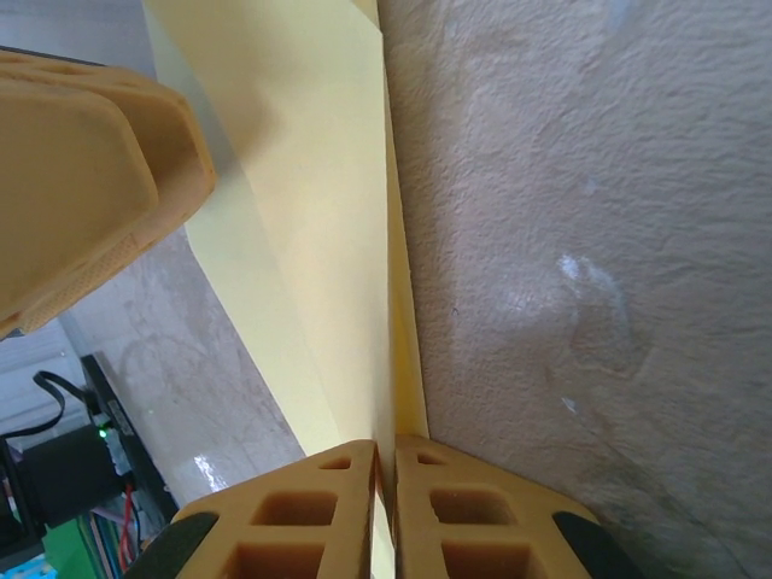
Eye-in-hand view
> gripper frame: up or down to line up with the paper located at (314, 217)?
up
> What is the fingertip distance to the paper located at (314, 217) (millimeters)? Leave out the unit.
49
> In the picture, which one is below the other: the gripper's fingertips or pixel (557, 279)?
the gripper's fingertips
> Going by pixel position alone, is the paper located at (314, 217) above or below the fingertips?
above
